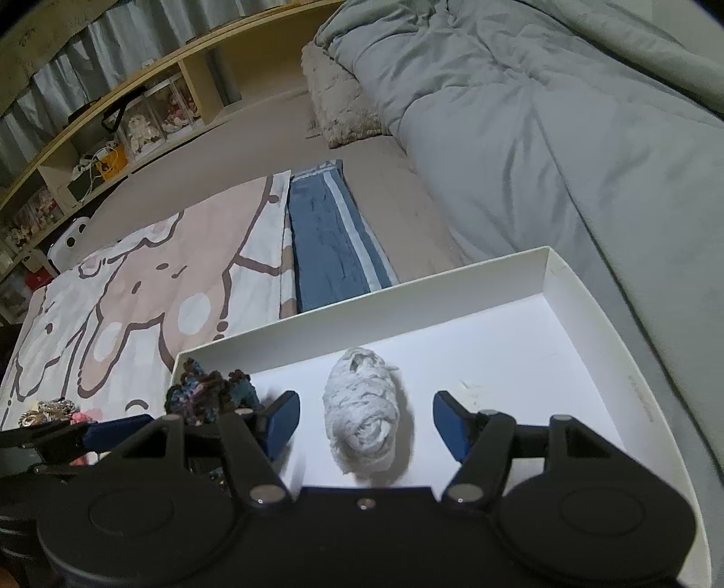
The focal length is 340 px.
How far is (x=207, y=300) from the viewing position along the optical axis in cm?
35.4

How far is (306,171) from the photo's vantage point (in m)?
0.525

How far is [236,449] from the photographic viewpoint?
0.070 meters

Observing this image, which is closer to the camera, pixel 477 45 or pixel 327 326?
pixel 327 326

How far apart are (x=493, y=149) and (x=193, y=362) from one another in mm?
324

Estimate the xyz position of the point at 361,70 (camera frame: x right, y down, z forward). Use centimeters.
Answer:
(-1.3, -42.4, 47.7)

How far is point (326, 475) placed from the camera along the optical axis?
0.681ft

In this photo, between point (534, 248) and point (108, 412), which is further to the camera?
point (108, 412)

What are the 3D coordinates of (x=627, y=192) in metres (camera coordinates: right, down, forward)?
(0.180, -0.084, 0.171)

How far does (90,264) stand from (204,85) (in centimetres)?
71.8

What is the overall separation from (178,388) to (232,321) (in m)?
0.126

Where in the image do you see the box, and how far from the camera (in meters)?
[583, 311], 0.202 meters

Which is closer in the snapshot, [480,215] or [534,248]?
[534,248]

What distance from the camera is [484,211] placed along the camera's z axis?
0.976 feet

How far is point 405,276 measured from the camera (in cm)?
33.8

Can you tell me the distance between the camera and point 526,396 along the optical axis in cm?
21.1

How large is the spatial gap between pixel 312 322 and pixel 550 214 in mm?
208

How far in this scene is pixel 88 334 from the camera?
380 millimetres
